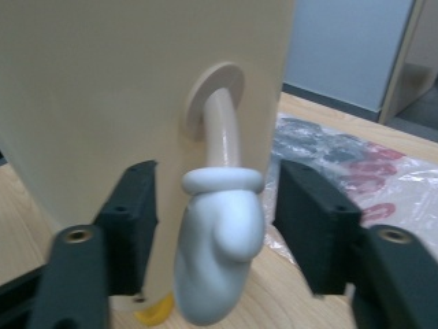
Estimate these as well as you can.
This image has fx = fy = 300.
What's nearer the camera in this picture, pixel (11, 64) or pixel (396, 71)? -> pixel (11, 64)
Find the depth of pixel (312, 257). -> 0.082 m
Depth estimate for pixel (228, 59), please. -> 0.146 m
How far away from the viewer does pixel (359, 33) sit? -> 1.402 m
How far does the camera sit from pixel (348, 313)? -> 0.253 m
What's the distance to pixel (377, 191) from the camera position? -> 0.362 m
